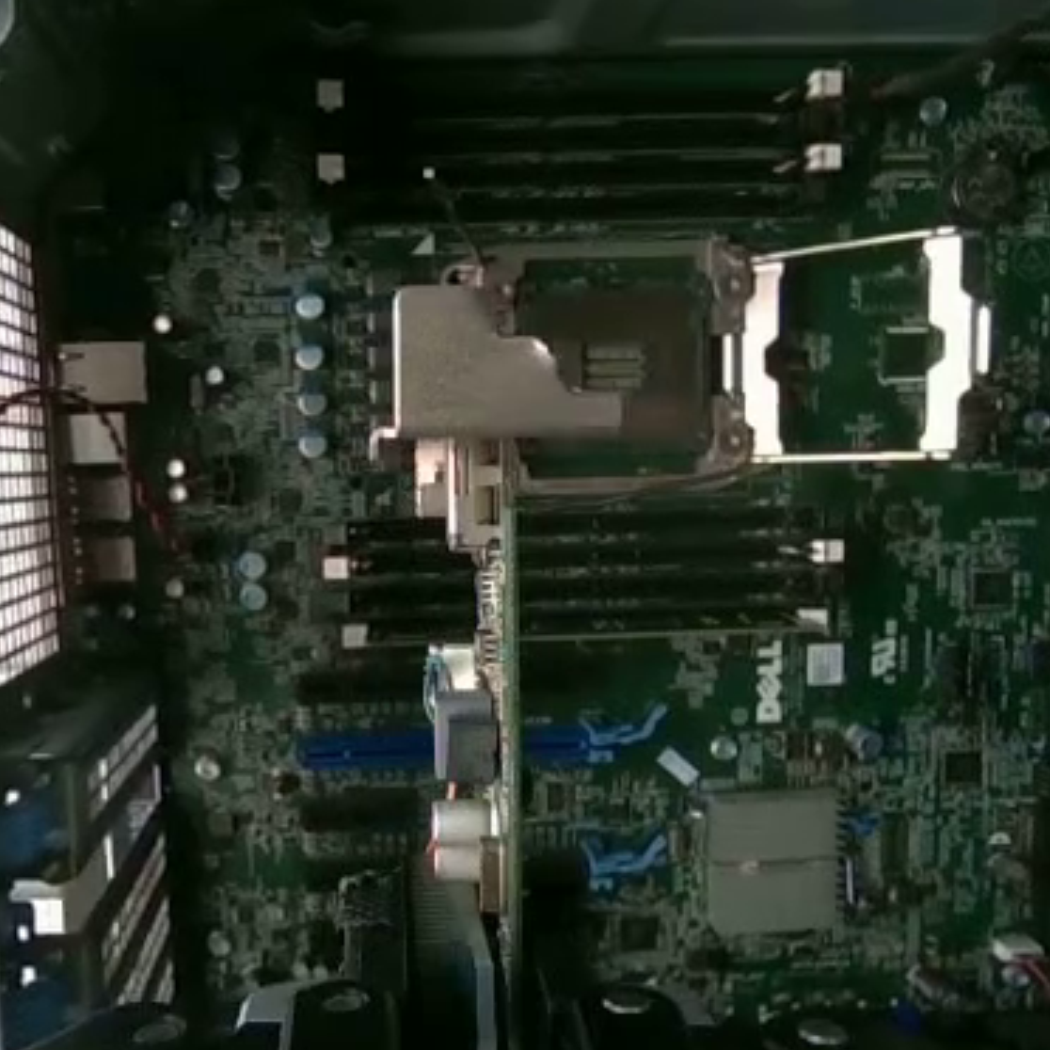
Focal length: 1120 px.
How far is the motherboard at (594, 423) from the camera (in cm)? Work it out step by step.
True span ≈ 25.5 cm
Opposite edges: (581, 889), (605, 65)
Apparent span = √((605 − 581)² + (889 − 65)²) = 824 px
Depth = focal length × true span / apparent span = 1120 × 25.5 / 824 = 34.7 cm
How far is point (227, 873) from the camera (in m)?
0.359
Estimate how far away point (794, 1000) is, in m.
0.367
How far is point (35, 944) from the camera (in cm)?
24.7
